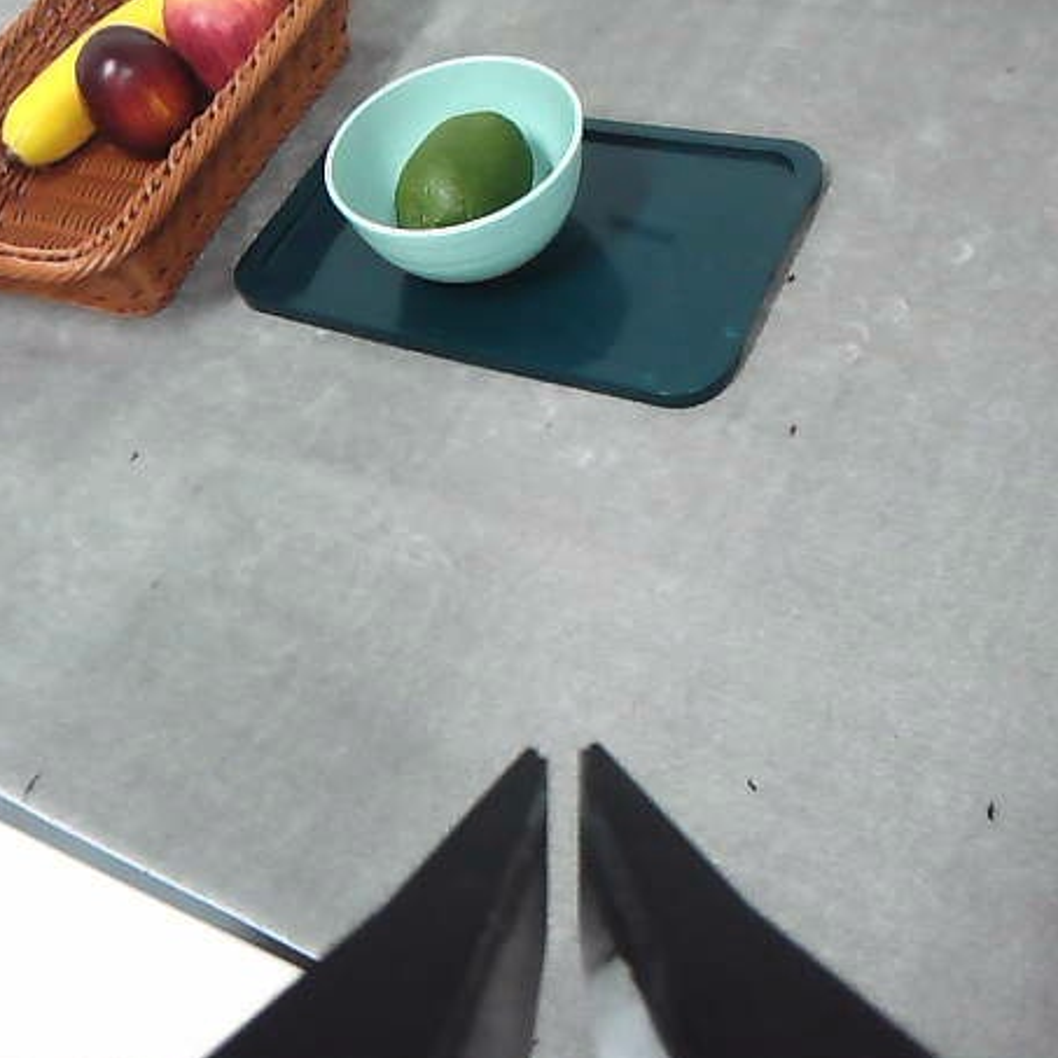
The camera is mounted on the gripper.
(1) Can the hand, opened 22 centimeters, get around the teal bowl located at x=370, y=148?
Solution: yep
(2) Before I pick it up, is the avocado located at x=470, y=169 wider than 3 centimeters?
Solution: yep
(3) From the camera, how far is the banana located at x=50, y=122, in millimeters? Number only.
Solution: 579
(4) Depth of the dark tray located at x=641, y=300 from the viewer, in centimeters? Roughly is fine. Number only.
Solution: 48
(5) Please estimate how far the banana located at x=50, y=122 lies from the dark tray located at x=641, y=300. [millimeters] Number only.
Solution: 352
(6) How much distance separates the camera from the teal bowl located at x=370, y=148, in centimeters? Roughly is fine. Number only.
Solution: 49
